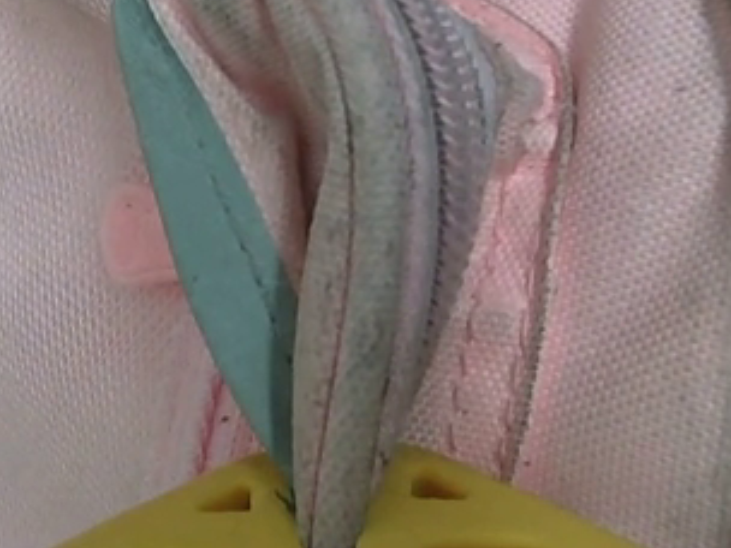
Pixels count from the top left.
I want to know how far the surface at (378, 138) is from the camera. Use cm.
About 8.5 cm
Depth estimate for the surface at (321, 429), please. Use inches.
About 3.2 in
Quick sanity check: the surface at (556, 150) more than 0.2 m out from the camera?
No
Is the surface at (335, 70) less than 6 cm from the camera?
No
